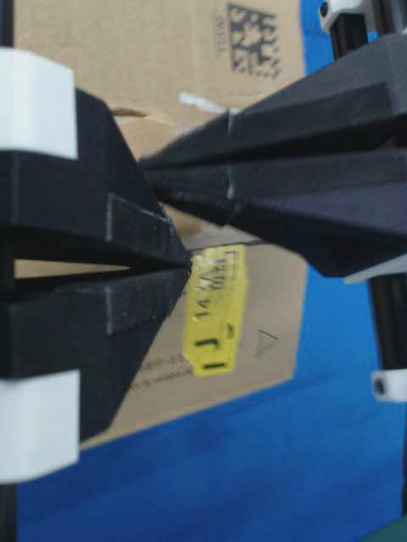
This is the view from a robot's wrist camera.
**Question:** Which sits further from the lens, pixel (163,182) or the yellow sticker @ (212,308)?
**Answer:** yellow sticker @ (212,308)

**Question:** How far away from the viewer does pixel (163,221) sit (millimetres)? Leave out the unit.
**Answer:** 132

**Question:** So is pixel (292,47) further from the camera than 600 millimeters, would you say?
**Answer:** No.

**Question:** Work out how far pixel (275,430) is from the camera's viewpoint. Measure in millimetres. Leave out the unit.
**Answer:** 444

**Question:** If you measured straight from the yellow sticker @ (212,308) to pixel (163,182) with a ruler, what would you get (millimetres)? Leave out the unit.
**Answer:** 107

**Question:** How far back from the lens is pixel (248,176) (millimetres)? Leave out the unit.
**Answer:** 148

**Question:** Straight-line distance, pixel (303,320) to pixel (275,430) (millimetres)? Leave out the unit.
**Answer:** 92

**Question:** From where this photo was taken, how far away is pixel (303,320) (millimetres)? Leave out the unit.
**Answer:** 455

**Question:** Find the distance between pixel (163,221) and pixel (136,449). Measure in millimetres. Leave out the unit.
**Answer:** 263

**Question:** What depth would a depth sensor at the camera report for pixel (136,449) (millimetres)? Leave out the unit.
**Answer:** 358

